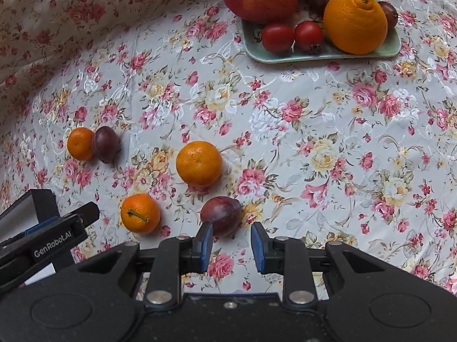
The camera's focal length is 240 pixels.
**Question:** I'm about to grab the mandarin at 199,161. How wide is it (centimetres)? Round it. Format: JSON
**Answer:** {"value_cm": 4}

